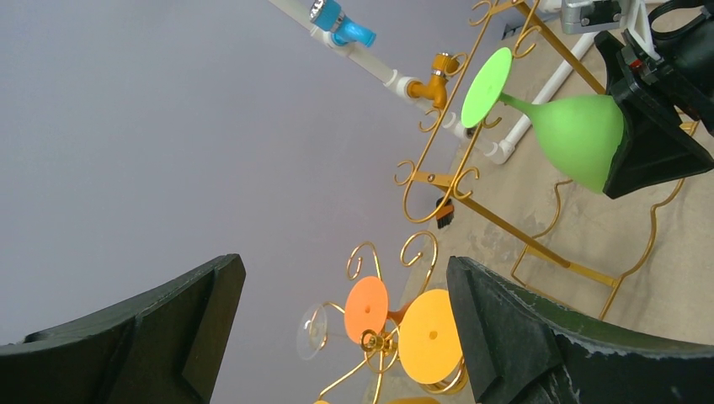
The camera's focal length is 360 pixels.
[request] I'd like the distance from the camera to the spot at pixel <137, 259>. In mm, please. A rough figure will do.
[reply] 616 mm
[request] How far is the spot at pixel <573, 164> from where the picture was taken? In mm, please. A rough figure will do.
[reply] 340 mm
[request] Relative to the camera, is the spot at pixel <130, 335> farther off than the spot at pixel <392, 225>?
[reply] no
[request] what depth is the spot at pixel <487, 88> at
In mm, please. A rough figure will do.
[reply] 330 mm
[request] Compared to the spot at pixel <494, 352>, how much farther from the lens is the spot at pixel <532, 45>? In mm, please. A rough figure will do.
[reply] 739 mm
